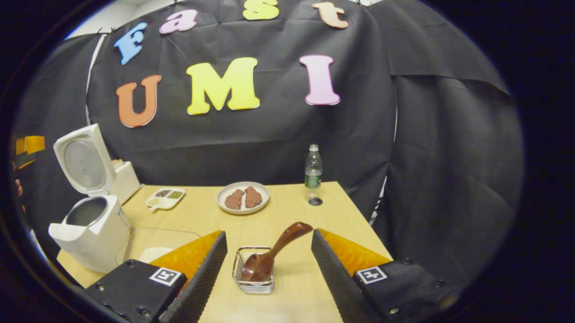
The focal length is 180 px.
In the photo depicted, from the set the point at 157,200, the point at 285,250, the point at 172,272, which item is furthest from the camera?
the point at 157,200

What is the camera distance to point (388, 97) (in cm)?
79.1

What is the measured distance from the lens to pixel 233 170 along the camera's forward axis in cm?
81.5

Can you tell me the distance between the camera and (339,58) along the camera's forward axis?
719 millimetres

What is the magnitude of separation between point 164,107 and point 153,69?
28.4 cm

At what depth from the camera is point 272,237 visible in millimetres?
443

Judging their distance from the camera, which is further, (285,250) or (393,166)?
(393,166)

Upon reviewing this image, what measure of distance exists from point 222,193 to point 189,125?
0.420 metres

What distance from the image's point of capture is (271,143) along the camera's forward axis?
2.644 ft

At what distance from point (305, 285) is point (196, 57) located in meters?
1.104

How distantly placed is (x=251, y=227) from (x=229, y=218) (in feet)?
0.314

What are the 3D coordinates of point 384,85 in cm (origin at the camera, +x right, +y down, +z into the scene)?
(56.4, -48.5, 77.3)

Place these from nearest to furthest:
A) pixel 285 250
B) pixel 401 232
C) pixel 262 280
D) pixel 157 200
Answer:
pixel 262 280 < pixel 285 250 < pixel 157 200 < pixel 401 232

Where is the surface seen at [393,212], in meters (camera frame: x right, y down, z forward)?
(0.653, 0.340, 0.856)

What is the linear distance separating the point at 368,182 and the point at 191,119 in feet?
3.420

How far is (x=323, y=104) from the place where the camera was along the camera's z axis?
2.565 ft

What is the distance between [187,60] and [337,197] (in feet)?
3.373

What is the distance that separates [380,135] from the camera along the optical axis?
85.6 centimetres

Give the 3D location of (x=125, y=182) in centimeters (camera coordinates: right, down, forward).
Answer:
(-73.8, 10.5, 52.0)

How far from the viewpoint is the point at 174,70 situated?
625 mm

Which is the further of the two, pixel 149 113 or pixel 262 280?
pixel 149 113

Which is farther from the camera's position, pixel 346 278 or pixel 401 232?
pixel 401 232

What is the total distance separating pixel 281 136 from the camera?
80.4 cm
